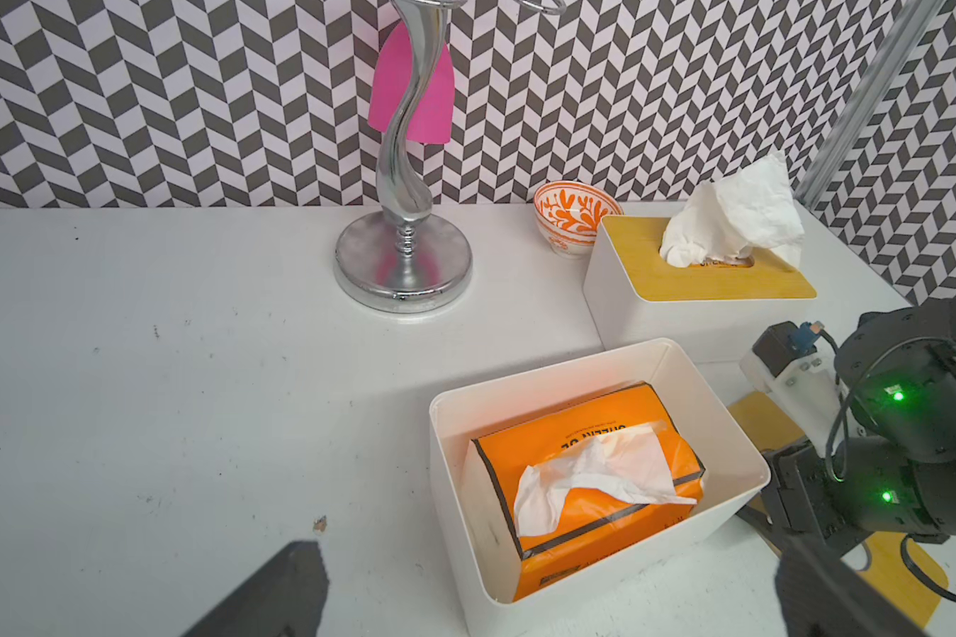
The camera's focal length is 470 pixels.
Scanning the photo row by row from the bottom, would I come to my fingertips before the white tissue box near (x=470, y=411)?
yes

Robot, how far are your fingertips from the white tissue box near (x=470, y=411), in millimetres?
258 mm

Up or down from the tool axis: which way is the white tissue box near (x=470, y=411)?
down

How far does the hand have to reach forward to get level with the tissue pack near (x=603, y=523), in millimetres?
147 mm

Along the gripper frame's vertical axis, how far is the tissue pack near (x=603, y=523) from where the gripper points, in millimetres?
180 mm down

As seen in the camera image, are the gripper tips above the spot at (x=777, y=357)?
no

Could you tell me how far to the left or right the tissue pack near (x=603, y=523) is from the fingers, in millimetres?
47 mm right

